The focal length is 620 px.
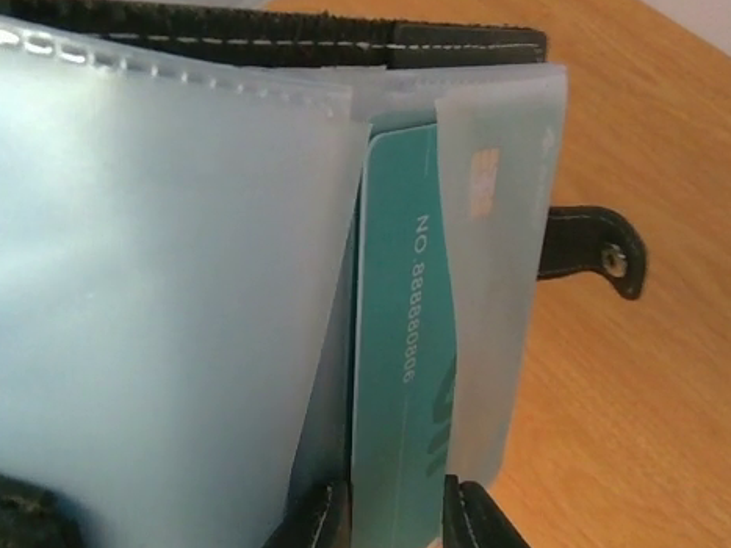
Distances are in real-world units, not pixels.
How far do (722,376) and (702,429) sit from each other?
41 millimetres

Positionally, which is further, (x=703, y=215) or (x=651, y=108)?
(x=651, y=108)

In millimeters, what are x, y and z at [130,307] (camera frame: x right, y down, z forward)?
(-22, 3, 59)

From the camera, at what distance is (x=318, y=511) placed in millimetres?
78

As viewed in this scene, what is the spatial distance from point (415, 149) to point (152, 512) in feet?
0.177

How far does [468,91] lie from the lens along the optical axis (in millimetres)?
89

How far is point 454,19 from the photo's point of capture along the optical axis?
557 millimetres

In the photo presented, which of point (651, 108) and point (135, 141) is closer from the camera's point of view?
point (135, 141)

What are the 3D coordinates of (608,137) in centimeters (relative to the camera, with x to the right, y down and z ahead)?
(19.4, -11.0, 48.7)

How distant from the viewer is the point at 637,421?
1.274ft

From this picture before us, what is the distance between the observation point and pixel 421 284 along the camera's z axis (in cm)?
9.3

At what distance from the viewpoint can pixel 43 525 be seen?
6.1 cm

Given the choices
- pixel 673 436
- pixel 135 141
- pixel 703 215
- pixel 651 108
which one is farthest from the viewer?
pixel 651 108

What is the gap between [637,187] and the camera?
465 millimetres

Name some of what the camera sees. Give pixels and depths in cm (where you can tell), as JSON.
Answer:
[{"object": "teal card", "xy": [399, 378]}, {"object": "pale blue sleeves", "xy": [116, 270], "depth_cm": 5.7}]

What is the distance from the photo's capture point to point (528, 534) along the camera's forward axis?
0.365m
